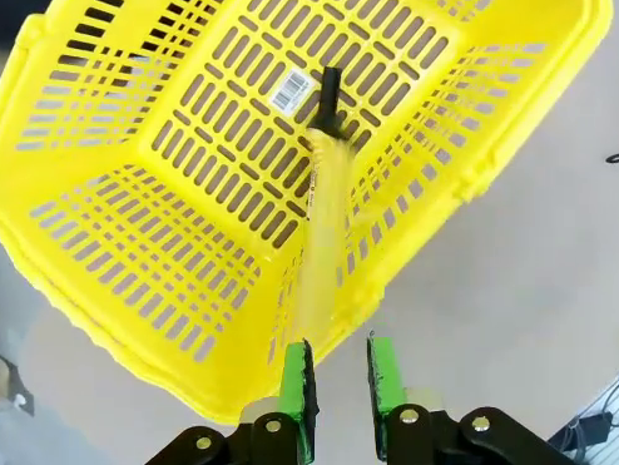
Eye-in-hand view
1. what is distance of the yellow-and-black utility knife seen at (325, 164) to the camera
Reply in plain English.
The yellow-and-black utility knife seen at (325, 164) appears at a camera distance of 33.1 centimetres.
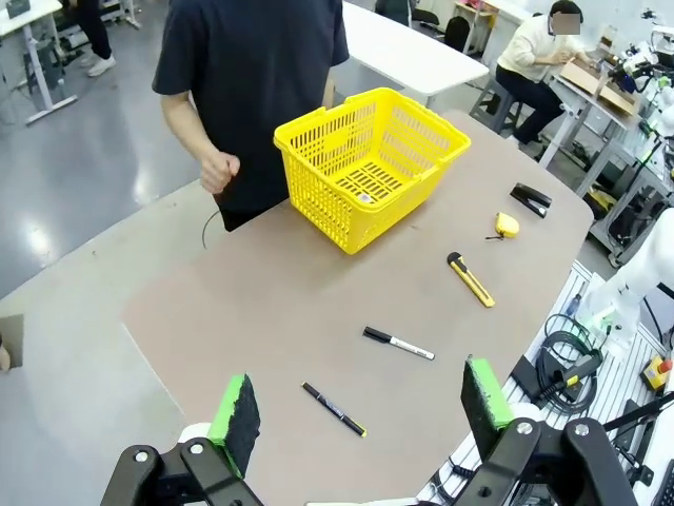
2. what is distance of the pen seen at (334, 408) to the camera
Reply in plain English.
The pen seen at (334, 408) appears at a camera distance of 58.4 centimetres.
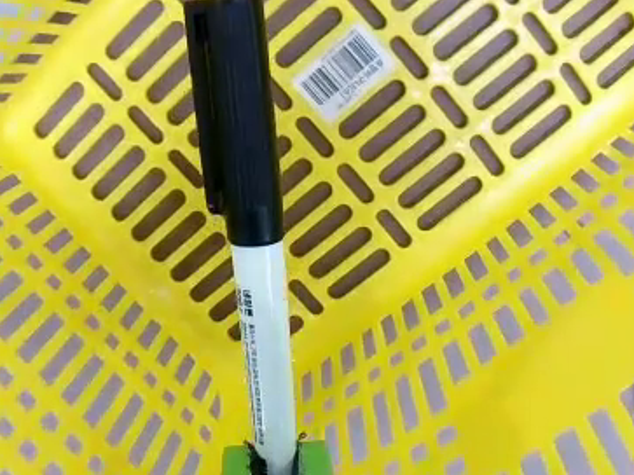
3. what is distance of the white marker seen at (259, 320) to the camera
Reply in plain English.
The white marker seen at (259, 320) appears at a camera distance of 12.4 centimetres.
